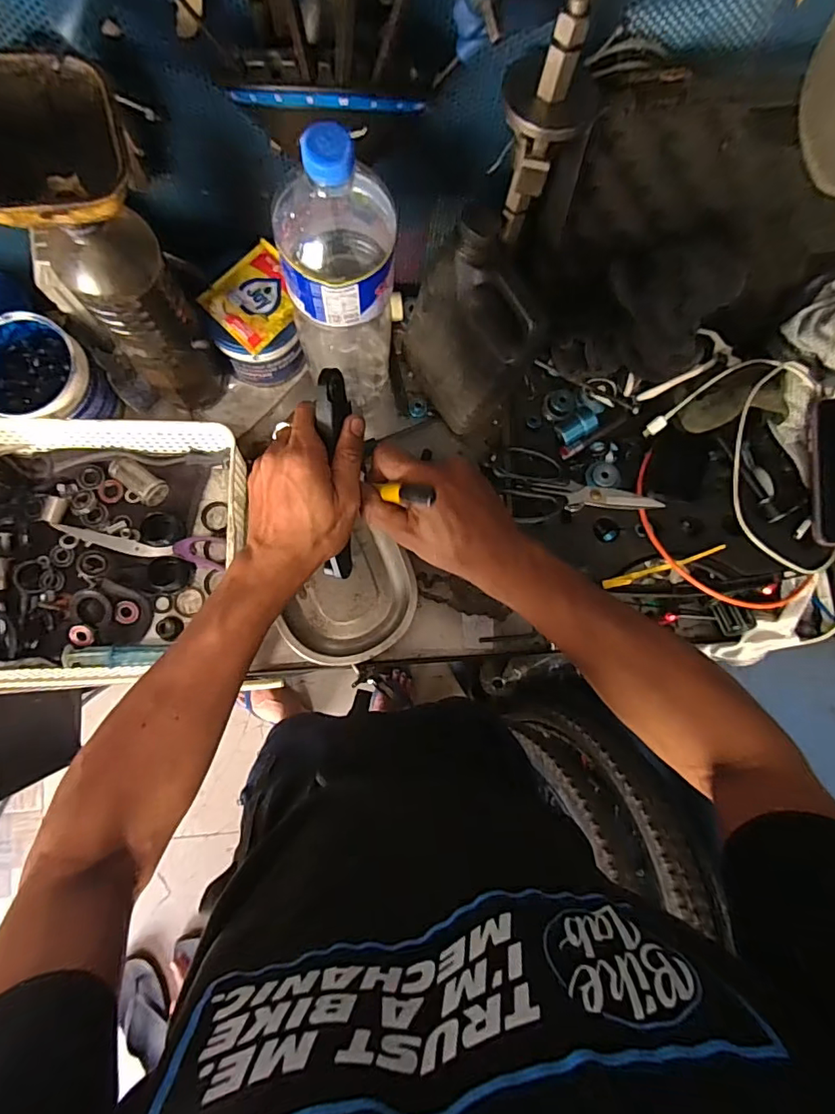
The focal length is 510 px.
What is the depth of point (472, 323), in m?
0.47
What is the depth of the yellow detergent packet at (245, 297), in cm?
50.8
